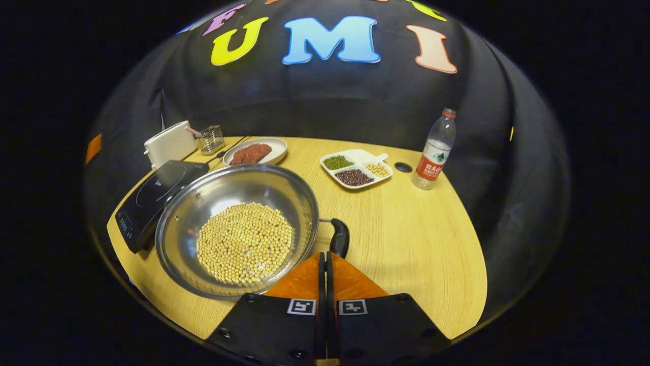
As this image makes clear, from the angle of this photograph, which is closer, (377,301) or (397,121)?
(377,301)

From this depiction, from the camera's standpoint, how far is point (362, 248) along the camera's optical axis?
9.54 inches

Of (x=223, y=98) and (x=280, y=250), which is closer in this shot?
(x=280, y=250)

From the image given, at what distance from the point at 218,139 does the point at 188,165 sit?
23.9cm

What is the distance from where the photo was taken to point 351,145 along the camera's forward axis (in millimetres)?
575

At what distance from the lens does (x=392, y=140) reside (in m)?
0.567

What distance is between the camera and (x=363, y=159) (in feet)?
1.491

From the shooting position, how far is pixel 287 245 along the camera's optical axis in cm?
23.1

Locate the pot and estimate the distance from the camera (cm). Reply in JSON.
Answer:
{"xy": [236, 229], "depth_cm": 24.9}

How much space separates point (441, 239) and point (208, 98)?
1.068 meters

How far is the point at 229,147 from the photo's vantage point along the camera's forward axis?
21.83 inches

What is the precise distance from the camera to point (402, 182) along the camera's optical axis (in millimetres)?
387

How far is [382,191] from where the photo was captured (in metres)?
0.360

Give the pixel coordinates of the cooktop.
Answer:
(152, 198)

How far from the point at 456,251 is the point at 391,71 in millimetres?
615

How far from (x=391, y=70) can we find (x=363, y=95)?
0.519 ft

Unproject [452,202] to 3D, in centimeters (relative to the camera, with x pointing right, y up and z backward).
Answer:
(32.0, -4.3, -32.1)

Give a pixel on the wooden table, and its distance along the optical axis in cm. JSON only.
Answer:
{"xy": [406, 239], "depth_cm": 25.0}

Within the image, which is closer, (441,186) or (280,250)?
(280,250)

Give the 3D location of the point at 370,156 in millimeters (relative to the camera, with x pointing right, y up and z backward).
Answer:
(134, 105, -470)
